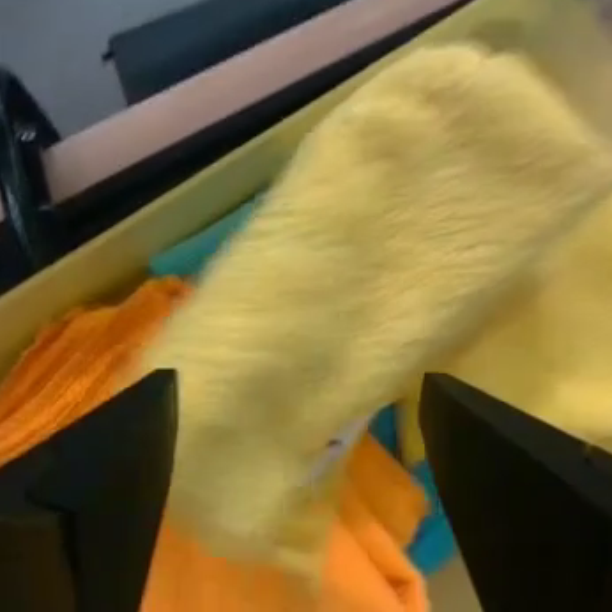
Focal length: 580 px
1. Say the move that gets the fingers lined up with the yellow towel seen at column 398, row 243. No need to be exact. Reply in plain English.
Move 3 cm to the right and 2 cm up to align with the yellow towel seen at column 398, row 243.
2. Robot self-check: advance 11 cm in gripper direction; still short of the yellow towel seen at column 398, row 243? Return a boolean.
False
